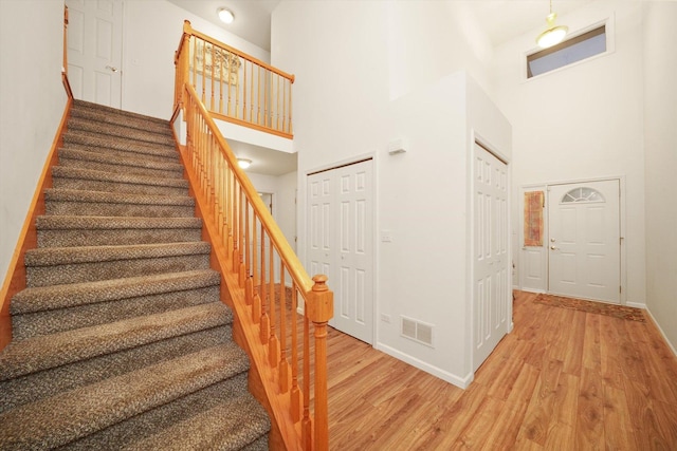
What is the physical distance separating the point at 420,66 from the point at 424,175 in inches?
62.9

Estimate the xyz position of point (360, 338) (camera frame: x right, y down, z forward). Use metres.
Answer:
(0.24, 1.26, 2.87)

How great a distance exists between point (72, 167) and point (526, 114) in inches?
269

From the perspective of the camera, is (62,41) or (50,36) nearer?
(50,36)

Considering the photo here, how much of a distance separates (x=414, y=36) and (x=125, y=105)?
4707 mm

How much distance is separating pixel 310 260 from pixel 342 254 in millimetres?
655

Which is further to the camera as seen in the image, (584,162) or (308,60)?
(584,162)

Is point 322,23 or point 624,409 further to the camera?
point 322,23

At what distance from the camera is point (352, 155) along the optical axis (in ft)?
9.78

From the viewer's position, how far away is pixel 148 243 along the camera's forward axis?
1.98 meters

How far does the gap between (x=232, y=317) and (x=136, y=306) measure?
0.54m

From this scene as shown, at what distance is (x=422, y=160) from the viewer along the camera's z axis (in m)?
2.34

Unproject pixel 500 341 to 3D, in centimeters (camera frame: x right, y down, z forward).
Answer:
(179, 129, 283)

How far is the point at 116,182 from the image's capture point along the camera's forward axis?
2.25 metres

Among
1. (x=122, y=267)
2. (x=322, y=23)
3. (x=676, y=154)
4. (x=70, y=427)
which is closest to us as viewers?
(x=70, y=427)

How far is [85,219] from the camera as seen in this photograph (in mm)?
1764

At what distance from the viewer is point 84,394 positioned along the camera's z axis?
1113 mm

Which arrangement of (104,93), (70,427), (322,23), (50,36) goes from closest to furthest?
(70,427) → (50,36) → (322,23) → (104,93)

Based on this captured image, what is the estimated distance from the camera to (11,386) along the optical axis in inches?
40.9

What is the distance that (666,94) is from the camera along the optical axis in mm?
2727

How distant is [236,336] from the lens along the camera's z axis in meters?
1.57

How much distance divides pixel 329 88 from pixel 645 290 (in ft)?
18.2

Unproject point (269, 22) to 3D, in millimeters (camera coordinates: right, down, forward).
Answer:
(-1384, -4056, 5121)
